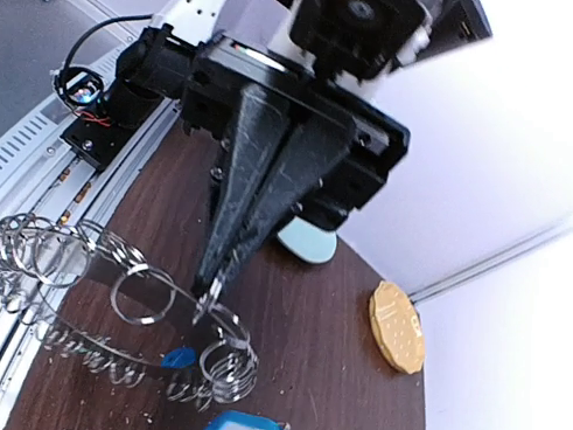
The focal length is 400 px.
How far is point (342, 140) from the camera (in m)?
0.14
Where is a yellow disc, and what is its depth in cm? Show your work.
Pixel: (395, 320)
Edge pixels: (381, 283), (411, 373)
Apparent size = √((411 − 381)² + (373 − 283)²) = 95 px
Physical size ≈ 19.1 cm
Distance = focal length × physical size / apparent size = 400 × 19.1 / 95 = 80.4 cm
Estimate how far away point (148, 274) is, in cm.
12.8
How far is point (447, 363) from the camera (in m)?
0.79
